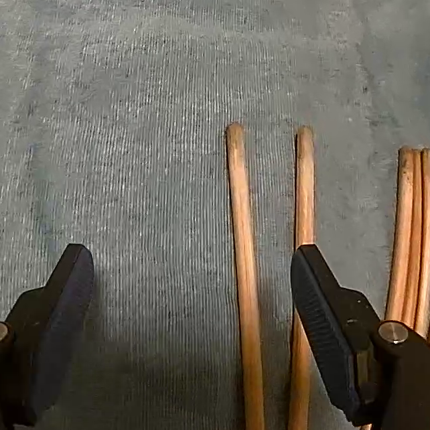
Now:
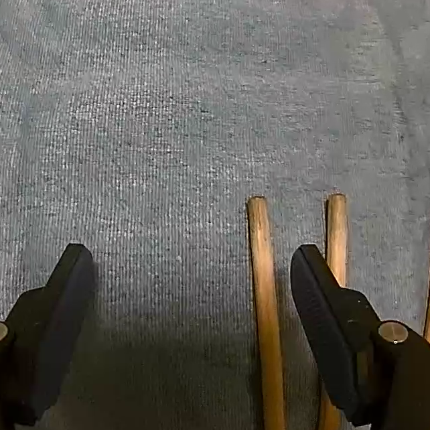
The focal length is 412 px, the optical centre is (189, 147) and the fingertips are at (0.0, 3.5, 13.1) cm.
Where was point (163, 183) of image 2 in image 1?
[154, 109]
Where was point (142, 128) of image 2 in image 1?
[138, 63]
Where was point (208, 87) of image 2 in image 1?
[195, 36]
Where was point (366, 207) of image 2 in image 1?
[332, 143]
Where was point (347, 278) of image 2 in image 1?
[316, 205]
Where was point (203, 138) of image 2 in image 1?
[190, 75]
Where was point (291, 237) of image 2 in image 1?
[263, 161]
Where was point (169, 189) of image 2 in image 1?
[160, 116]
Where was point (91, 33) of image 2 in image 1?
out of view
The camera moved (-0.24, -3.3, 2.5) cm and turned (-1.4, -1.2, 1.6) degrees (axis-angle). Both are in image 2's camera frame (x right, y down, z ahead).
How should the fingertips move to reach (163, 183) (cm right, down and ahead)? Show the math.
Same point in image 1: (154, 109)
Lens distortion: small
Corrected for the turn = (154, 109) rotated by (1.4, 1.2, -1.6) degrees = (161, 100)
Shift in y = 100 − 183 = -83 px
Pixels from centre = 100 − 147 = -47 px
Depth = (focal length × move down − pixels from centre × move ahead) ÷ shift = (412 × (-3.3) − (-47) × 2.5) ÷ (-83) = (-1359.6 − (-117.5)) ÷ (-83) = -1242.1 ÷ (-83) = 15.0 cm
Right of the camera = (x − centre x) × depth ÷ focal length = (163 − 189) × 15.0 ÷ 412 = -0.9 cm
Down from the camera = (y − centre y) × depth ÷ focal length = (183 − 147) × 15.0 ÷ 412 = 1.3 cm
From the fingertips = (right, down, depth) − fingertips = (-0.9, 1.3, 15.0) − (0.0, 3.5, 13.1) = (-0.9, -2.2, 1.9) cm
If I closed now, would that point be between the fingertips? no
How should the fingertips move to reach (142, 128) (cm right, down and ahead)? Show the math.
Same point in image 1: (138, 63)
Lens distortion: small
Corrected for the turn = (138, 63) rotated by (1.4, 1.2, -1.6) degrees = (144, 54)
Shift in y = 54 − 128 = -74 px
Pixels from centre = 54 − 147 = -93 px
Depth = (focal length × move down − pixels from centre × move ahead) ÷ shift = (412 × (-3.3) − (-93) × 2.5) ÷ (-74) = (-1359.6 − (-232.5)) ÷ (-74) = -1127.1 ÷ (-74) = 15.2 cm
Right of the camera = (x − centre x) × depth ÷ focal length = (142 − 189) × 15.2 ÷ 412 = -1.7 cm
Down from the camera = (y − centre y) × depth ÷ focal length = (128 − 147) × 15.2 ÷ 412 = -0.7 cm
From the fingertips = (right, down, depth) − fingertips = (-1.7, -0.7, 15.2) − (0.0, 3.5, 13.1) = (-1.7, -4.2, 2.1) cm
If I closed now, would that point be between the fingertips? no
